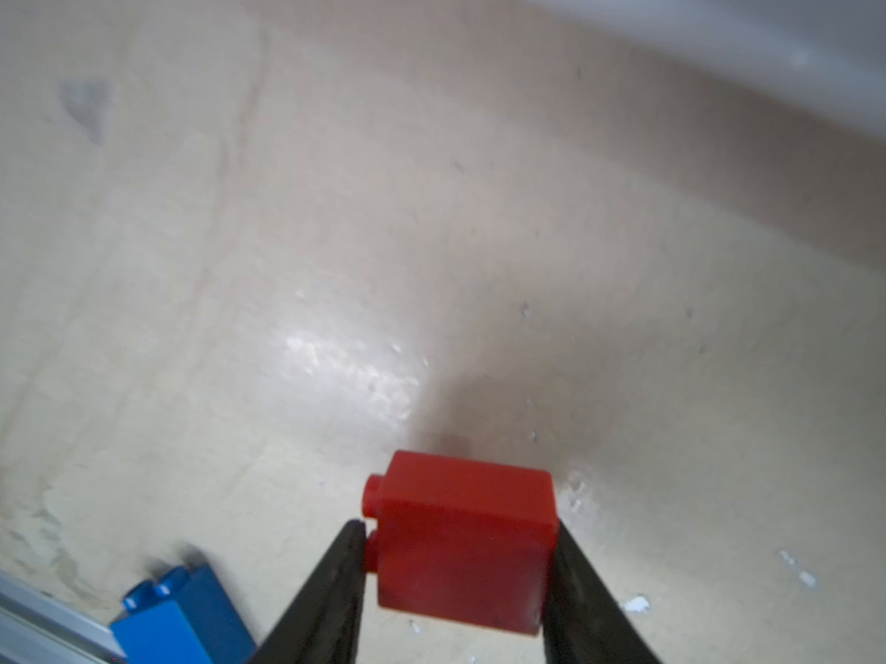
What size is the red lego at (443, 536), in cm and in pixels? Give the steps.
Actual span ~ 3.8 cm
Edge pixels: (377, 525), (551, 555)
Span in pixels = sqrt((551 - 377)**2 + (555 - 525)**2) = 177 px
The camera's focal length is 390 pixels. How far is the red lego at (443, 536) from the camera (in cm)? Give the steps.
Distance from the camera = focal length * actual span / span in pixels = 390 * 3.8 / 177 = 8.4 cm
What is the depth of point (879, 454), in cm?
10.9
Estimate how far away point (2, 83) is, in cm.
11.9
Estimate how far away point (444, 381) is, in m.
0.12
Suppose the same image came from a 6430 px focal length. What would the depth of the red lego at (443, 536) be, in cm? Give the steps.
Distance from the camera = focal length * actual span / span in pixels = 6430 * 3.8 / 177 = 138.0 cm
